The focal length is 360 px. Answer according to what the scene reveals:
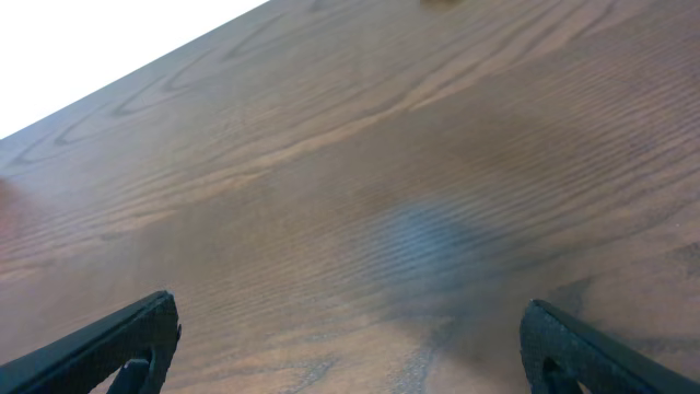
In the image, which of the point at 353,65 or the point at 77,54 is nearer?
the point at 353,65

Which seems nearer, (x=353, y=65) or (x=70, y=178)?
(x=353, y=65)

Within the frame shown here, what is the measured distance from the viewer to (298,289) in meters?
0.259

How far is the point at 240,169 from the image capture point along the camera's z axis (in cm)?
35.2

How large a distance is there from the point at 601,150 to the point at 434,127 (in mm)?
116

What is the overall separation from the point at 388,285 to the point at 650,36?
271 mm

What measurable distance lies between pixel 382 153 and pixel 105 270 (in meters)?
0.291

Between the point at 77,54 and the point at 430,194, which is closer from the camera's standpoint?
the point at 430,194

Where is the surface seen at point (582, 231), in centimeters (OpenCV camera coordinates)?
(14.1, 2.2, 21.1)

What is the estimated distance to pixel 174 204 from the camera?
36.1 cm

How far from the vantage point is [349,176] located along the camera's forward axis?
0.297 metres

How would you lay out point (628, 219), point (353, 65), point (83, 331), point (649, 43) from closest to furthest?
point (83, 331) → point (628, 219) → point (649, 43) → point (353, 65)

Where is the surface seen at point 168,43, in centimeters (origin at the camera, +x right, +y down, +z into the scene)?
(-29.6, -25.4, 58.7)

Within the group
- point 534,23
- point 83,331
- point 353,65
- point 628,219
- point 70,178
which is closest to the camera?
point 83,331

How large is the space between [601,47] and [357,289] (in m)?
0.266

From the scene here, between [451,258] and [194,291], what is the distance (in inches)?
8.14

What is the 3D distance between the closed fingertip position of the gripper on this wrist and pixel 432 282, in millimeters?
145

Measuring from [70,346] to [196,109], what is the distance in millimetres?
425

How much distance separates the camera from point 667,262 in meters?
0.188

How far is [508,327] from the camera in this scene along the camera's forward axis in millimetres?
199

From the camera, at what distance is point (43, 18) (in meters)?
0.536

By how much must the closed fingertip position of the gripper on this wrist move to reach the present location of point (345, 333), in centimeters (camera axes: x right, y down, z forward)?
(-0.1, 5.5, 13.5)

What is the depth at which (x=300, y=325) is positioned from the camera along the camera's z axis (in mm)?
244

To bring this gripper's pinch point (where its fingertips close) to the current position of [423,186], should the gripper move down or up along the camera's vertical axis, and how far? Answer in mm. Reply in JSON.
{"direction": "up", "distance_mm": 41}

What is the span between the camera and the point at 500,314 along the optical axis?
20.4 centimetres

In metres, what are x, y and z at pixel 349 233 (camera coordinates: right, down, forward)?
(0.002, 0.029, 0.268)

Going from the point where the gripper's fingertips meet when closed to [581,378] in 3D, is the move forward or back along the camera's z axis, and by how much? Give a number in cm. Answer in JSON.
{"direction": "back", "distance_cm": 2.2}
